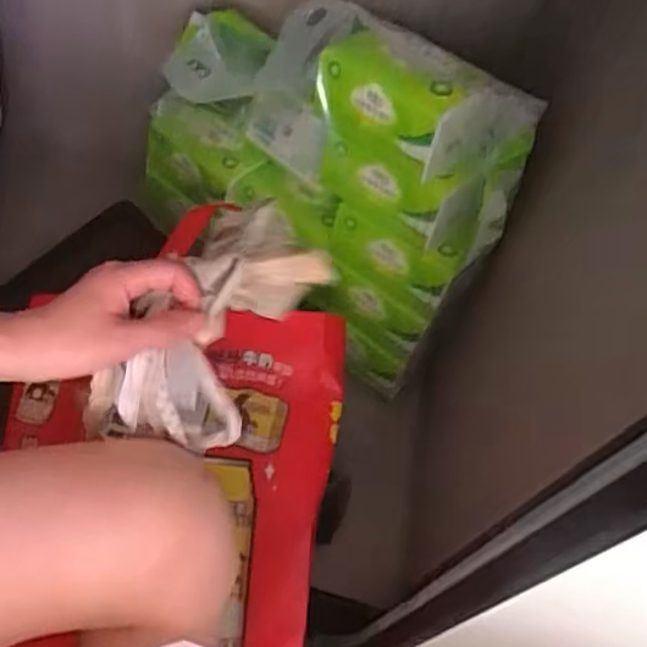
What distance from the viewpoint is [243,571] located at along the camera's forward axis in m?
0.631

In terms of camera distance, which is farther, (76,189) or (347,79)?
(76,189)

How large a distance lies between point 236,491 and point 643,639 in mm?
326

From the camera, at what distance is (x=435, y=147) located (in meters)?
0.609

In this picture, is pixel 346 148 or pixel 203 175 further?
pixel 203 175

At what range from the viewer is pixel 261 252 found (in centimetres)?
46.8

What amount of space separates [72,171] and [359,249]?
0.453m

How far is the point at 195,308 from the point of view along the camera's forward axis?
43.5cm

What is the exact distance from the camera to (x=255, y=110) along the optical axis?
76.0 centimetres

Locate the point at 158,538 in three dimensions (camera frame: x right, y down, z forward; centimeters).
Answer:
(-10.3, 13.3, 42.9)

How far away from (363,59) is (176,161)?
11.54 inches

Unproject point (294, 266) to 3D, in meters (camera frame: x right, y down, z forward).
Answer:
(-0.021, -0.037, 0.472)

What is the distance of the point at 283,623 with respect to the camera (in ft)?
2.032

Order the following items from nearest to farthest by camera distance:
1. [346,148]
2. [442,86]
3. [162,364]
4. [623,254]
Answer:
1. [162,364]
2. [442,86]
3. [346,148]
4. [623,254]

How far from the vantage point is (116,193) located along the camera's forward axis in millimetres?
929

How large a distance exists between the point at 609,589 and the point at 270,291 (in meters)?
0.292

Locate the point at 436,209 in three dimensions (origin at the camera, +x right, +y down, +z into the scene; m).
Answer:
(0.094, -0.100, 0.650)

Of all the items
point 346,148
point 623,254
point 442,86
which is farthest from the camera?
point 623,254

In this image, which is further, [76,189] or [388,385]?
[76,189]

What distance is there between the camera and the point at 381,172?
658mm

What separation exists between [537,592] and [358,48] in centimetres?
45.3

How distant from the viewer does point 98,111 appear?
2.939 feet

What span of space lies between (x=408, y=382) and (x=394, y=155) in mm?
301
